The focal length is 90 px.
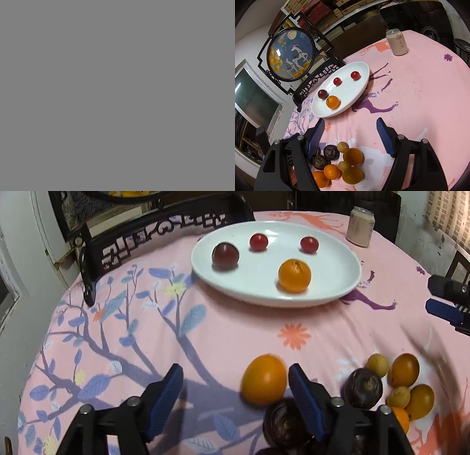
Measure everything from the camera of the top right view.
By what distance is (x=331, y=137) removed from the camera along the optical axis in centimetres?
22.2

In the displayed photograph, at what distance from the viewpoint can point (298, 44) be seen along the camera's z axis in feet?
1.15

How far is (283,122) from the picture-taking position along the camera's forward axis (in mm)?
1023

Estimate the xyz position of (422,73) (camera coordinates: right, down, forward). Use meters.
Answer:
(0.181, -0.057, 0.170)

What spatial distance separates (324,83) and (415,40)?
0.47 metres

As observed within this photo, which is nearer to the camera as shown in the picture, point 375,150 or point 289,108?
point 375,150

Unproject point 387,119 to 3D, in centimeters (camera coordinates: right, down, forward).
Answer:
(7.4, 4.8, 17.0)

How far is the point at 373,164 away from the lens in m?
0.12

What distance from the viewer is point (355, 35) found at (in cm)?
89.1

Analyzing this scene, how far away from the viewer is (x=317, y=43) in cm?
104.9

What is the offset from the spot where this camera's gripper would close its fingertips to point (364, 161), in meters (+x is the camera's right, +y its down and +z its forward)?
(0.024, 0.088, 0.009)

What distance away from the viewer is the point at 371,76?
286mm

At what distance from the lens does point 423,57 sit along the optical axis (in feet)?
0.63

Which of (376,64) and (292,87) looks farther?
(292,87)

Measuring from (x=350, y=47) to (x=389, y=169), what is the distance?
45.74 inches

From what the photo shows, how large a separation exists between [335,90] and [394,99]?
238mm

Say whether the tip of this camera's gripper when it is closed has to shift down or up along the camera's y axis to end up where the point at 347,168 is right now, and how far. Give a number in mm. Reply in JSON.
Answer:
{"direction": "down", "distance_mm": 94}

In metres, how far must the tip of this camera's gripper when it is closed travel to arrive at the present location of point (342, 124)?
0.11

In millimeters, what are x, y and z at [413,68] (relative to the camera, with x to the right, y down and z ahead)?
(172, -77, 199)

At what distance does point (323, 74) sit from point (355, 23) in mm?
854

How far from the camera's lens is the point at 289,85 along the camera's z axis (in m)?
1.24

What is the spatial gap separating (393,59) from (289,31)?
508 millimetres

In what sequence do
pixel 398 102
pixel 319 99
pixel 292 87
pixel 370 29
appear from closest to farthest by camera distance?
pixel 398 102
pixel 319 99
pixel 370 29
pixel 292 87

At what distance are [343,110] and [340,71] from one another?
232 mm

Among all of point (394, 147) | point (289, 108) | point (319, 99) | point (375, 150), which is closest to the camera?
point (394, 147)

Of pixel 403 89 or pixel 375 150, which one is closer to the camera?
pixel 375 150

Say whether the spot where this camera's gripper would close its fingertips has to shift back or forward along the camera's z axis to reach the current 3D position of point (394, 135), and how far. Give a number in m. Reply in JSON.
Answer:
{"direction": "back", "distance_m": 0.051}
